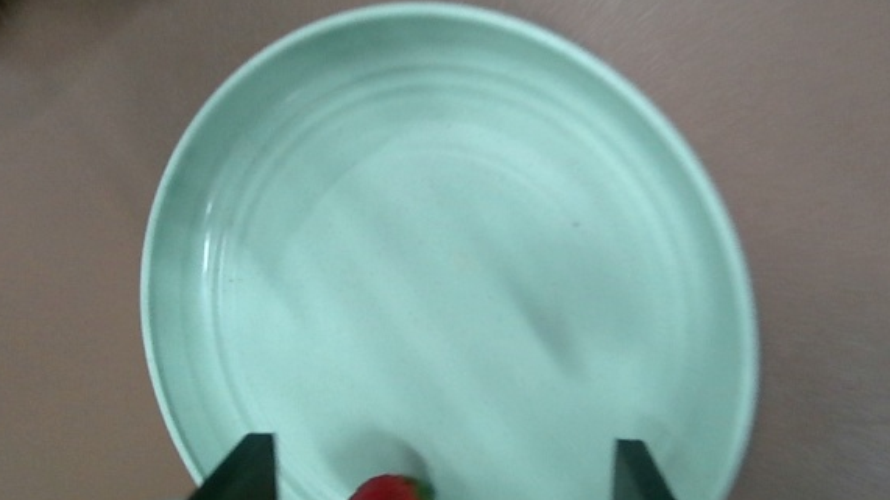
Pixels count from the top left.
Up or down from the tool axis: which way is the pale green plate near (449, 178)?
up
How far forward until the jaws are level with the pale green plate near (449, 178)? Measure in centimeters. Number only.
3.8
